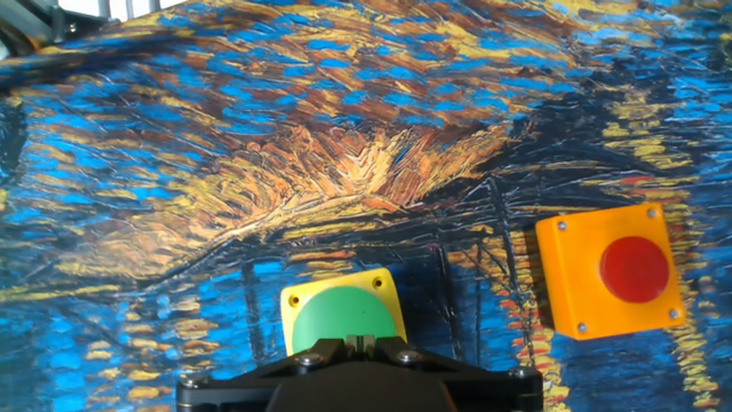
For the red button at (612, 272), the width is thirty-nine millimetres.
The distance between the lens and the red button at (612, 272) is three hundred three millimetres.
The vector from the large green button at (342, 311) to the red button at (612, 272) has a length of one hundred fifty-nine millimetres.
